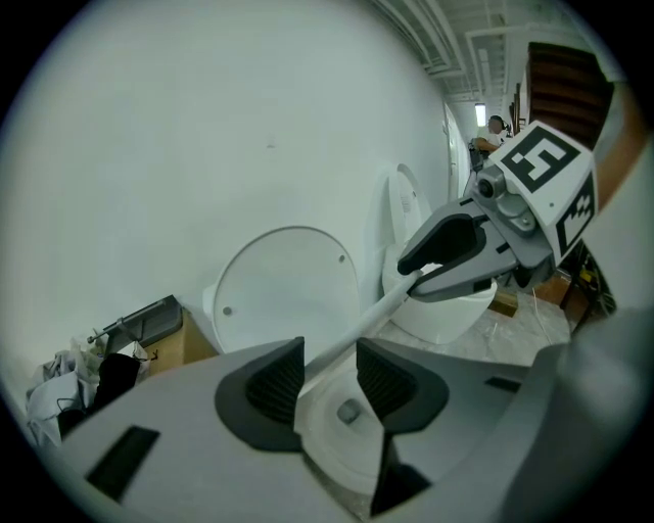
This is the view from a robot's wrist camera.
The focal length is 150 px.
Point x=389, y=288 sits 0.904 m from the camera.
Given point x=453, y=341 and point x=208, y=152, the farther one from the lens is point x=453, y=341.
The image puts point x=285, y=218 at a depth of 0.506 m.
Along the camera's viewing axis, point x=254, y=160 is 0.392 m out.
